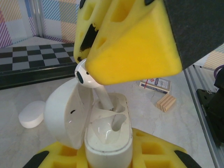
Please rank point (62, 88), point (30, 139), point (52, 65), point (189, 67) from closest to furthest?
point (62, 88) → point (30, 139) → point (52, 65) → point (189, 67)

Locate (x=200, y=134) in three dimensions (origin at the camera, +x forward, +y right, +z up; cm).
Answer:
(30.2, 20.0, -11.2)

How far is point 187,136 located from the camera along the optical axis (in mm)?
296

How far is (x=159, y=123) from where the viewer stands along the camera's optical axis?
0.317m

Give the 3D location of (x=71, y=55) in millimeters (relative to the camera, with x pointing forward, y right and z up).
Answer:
(460, -130, 98)

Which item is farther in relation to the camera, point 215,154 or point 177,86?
point 177,86

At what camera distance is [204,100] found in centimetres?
39.1

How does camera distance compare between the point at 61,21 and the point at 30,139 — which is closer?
the point at 30,139

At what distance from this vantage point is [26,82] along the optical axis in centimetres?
37.0

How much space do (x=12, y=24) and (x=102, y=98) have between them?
712 mm

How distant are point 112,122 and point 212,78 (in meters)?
0.610

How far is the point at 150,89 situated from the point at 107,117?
0.373m

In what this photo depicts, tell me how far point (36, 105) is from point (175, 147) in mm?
289

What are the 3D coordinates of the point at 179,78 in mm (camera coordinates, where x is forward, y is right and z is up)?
(498, 254, 22)

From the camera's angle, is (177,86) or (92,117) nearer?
(92,117)

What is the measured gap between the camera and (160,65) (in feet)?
0.172

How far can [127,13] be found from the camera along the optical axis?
0.179 feet

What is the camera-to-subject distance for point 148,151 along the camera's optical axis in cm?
7.0

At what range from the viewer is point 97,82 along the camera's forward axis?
65 millimetres

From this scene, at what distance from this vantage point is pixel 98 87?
0.228ft

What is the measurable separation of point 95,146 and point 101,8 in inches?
2.43

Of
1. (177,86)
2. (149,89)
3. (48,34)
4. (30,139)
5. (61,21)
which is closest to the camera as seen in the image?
(30,139)

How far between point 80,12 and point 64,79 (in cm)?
35.7
